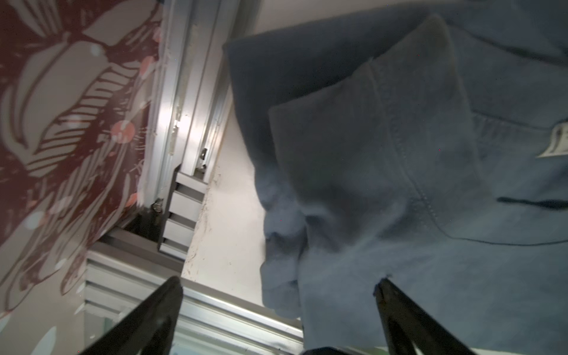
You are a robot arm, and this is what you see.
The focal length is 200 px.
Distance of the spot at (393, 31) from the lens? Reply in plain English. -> The camera is 8.4 centimeters from the spot at (393, 31).
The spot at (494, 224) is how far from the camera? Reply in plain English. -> I'd say 11.2 centimeters.
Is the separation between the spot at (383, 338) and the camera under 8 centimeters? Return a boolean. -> False
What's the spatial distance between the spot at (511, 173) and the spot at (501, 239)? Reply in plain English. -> That's roughly 4.3 centimeters.
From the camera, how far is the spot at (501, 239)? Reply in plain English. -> Approximately 11.8 centimeters.
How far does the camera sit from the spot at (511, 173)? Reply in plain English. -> Close to 10.0 centimeters.
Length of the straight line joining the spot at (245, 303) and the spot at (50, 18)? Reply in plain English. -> I get 21.3 centimeters.
